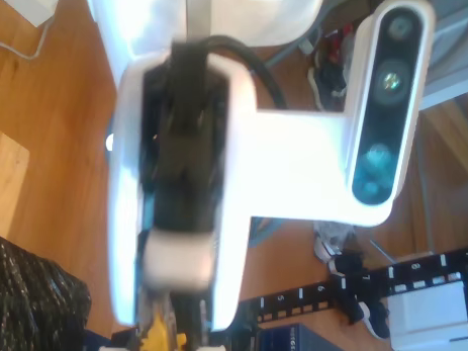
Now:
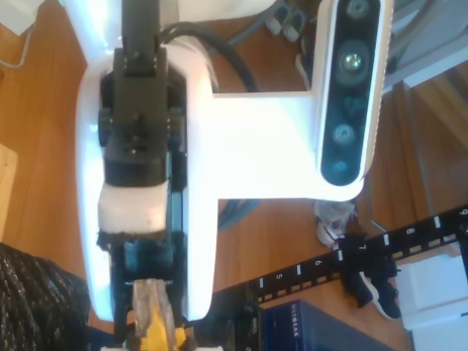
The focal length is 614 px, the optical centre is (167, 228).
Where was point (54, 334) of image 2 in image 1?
[52, 335]
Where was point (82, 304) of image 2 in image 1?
[82, 308]
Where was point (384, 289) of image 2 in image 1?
[376, 309]
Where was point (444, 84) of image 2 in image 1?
[452, 109]
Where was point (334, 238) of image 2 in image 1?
[330, 253]
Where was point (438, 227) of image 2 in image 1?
[443, 265]
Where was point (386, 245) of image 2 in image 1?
[390, 278]
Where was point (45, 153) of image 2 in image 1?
[53, 146]
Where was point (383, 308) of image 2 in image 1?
[373, 327]
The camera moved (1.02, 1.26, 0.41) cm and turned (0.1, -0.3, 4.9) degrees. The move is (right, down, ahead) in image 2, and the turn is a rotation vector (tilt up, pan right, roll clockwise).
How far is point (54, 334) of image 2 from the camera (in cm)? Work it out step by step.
Match in image 1: (52, 335)
Lens distortion: small
Corrected for the turn = (52, 335) rotated by (-0.1, 0.3, -4.9) degrees = (65, 345)
Parallax in x = 65 − 54 = 11 px
Pixels from centre = 65 − 167 = -102 px
Depth = (focal length × move right − pixels from centre × move ahead) ÷ parallax = (614 × 1.02 − (-102) × 0.41) ÷ 11 = (626.28 − (-41.82)) ÷ 11 = 668.1 ÷ 11 = 60.7 cm
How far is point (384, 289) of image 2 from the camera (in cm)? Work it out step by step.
Match in image 1: (376, 309)
Lens distortion: small
Corrected for the turn = (376, 309) rotated by (-0.1, 0.3, -4.9) degrees = (386, 292)
Parallax in y = 292 − 289 = 3 px, too small to triangulate
Estimated depth ≈ 317.2 cm
